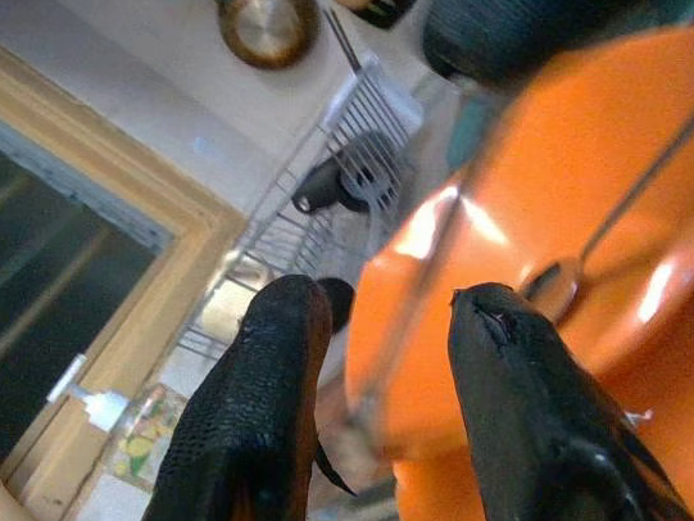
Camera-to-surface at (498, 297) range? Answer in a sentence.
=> It's roughly 8.8cm from the lens.
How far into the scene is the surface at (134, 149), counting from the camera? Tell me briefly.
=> Somewhere near 74.0cm.
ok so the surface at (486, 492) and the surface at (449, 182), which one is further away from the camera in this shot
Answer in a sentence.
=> That's the surface at (449, 182).
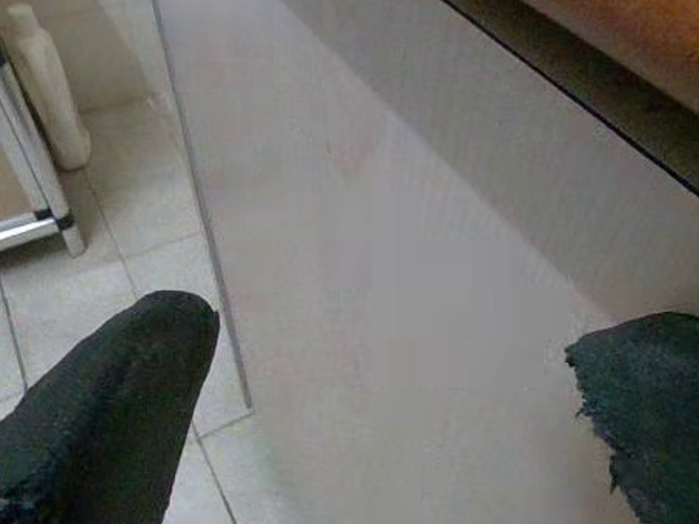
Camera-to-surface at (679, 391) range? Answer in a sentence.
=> It's roughly 7.7cm from the lens.
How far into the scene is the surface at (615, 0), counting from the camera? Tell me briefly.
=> Somewhere near 8.2cm.
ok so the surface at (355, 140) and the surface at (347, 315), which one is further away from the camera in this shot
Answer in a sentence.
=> That's the surface at (347, 315).
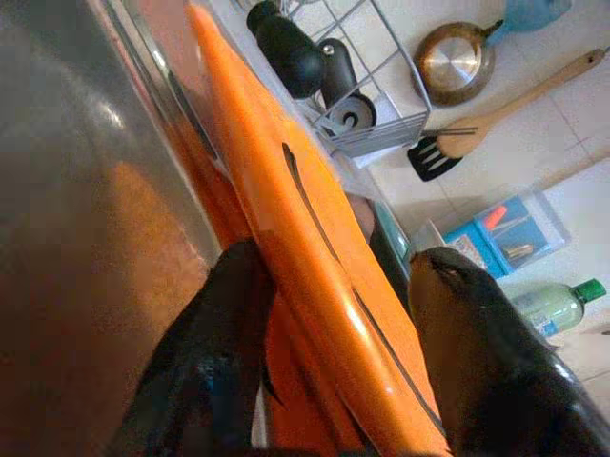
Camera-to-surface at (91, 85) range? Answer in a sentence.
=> It's roughly 15.2cm from the lens.
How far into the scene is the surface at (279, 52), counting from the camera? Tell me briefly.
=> Somewhere near 30.4cm.
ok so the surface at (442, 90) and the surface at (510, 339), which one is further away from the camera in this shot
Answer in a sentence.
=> That's the surface at (442, 90).
